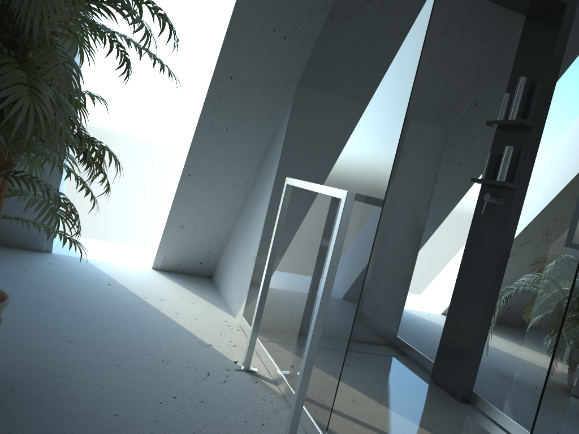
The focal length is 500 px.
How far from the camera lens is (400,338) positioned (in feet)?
10.1

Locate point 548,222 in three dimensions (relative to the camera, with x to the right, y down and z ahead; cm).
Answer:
(115, 2, 222)

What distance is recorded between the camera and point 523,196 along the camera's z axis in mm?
2366

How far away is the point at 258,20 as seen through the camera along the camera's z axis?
2437 mm

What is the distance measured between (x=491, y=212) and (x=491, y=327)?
0.56 m

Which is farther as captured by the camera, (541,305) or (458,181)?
(458,181)

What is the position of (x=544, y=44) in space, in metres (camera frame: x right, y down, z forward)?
(1.20, -0.81, 2.36)

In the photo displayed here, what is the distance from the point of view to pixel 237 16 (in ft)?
7.91

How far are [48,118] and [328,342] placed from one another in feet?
3.70

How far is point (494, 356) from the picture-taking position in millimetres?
2356

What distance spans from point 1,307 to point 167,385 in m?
0.64

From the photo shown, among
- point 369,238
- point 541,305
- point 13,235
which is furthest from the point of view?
point 13,235

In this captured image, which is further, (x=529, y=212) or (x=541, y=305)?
(x=529, y=212)

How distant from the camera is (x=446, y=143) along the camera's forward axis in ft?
9.96

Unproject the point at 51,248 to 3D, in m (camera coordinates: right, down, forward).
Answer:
(-1.60, 0.21, 3.36)

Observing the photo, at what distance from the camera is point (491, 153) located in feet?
8.19

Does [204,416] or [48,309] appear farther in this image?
[48,309]

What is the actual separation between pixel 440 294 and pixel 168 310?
1.52m

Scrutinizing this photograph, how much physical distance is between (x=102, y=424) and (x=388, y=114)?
52.4 inches

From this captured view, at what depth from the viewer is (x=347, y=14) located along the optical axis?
7.22ft

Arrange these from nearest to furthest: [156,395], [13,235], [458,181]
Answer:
[156,395] → [458,181] → [13,235]

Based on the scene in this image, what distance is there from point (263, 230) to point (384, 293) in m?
0.88

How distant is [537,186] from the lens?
2315 mm
